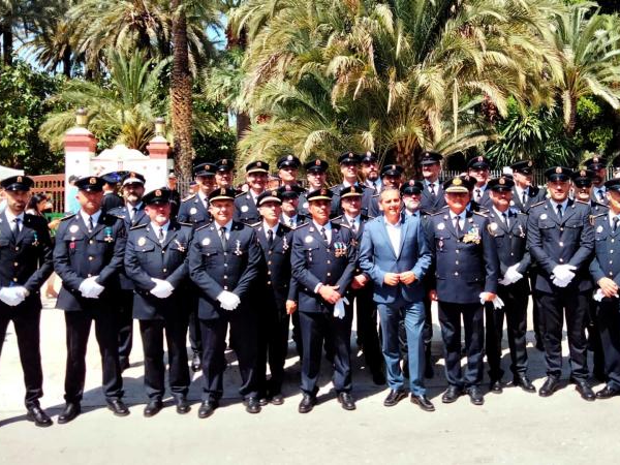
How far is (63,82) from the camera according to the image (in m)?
28.5

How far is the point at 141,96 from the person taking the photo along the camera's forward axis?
26648 millimetres

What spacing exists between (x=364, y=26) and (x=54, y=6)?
77.8 ft

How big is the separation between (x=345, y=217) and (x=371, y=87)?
7887mm

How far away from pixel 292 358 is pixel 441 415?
2250 millimetres

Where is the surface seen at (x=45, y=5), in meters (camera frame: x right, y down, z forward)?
(-12.08, -10.40, 31.75)

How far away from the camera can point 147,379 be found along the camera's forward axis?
5.71 m

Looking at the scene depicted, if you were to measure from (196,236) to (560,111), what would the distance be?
21000 millimetres

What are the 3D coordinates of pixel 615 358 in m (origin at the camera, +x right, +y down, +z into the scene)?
(2.59, 1.07, 5.61)

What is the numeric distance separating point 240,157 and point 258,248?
1150 cm

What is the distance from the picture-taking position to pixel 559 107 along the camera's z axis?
2367 centimetres

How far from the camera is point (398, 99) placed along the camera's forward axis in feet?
44.3

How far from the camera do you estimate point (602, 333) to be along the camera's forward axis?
223 inches

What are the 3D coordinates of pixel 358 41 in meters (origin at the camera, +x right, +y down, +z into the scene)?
(0.95, -3.76, 13.30)

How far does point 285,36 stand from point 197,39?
51.6 feet

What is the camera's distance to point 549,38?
13.7m

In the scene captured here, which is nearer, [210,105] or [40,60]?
[210,105]

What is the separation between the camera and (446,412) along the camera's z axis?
17.8ft

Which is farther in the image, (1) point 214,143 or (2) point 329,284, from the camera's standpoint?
(1) point 214,143

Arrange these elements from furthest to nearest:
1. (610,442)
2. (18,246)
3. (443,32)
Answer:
(443,32) > (18,246) > (610,442)

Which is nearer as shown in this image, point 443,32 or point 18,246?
point 18,246

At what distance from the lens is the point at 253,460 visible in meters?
4.61

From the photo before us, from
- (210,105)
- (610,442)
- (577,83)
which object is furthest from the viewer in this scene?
(210,105)
